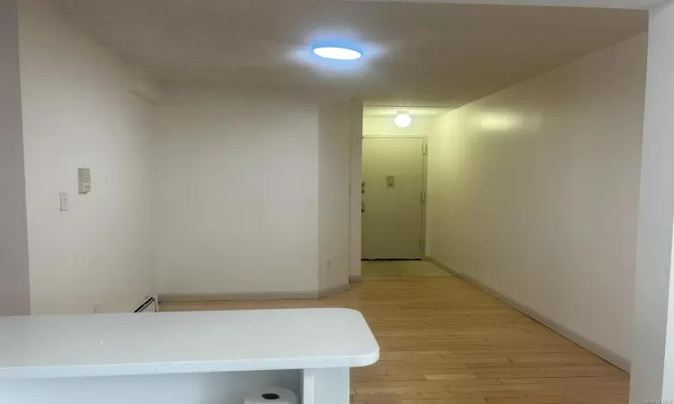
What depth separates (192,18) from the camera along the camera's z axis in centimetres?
271

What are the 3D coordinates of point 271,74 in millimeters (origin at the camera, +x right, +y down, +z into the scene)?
(-588, -1147, 4277)

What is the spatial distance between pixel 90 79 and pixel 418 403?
9.52 feet

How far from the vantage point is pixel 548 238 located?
4051 millimetres

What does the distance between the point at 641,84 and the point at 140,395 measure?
129 inches

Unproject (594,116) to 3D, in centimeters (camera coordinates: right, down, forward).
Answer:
(188, -63, 347)

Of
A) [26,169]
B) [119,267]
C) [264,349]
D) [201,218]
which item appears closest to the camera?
[264,349]

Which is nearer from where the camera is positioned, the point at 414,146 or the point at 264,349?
the point at 264,349

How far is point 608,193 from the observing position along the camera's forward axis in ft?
10.8

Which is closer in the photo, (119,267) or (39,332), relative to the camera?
(39,332)

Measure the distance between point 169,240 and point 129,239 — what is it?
2.73ft

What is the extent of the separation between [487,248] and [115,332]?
14.7 feet

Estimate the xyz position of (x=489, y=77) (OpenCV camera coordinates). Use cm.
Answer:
(137, -112, 426)

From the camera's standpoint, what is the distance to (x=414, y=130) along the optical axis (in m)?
7.32

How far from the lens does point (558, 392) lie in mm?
2871

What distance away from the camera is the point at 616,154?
323 centimetres

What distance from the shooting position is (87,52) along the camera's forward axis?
3.07 metres

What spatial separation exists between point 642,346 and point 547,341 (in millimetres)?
2043

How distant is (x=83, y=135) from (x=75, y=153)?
7.5 inches

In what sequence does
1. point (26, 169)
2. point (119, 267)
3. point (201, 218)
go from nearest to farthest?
point (26, 169)
point (119, 267)
point (201, 218)

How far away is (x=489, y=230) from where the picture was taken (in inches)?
206

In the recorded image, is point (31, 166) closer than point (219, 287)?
Yes

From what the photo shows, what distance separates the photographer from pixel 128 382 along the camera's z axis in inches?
61.6
